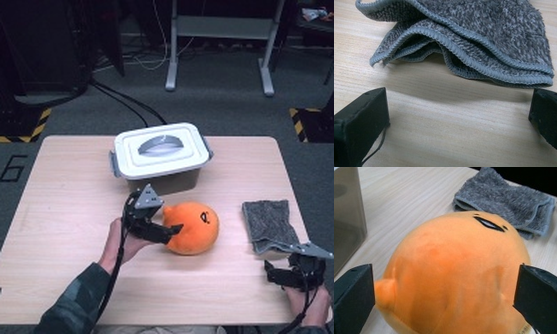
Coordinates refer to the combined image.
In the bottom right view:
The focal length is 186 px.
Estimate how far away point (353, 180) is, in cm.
20.6
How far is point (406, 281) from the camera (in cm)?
12.9
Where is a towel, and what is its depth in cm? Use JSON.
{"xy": [508, 200], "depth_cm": 31.5}
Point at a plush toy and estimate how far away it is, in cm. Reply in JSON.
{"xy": [453, 287], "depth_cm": 11.9}
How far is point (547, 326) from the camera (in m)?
0.08
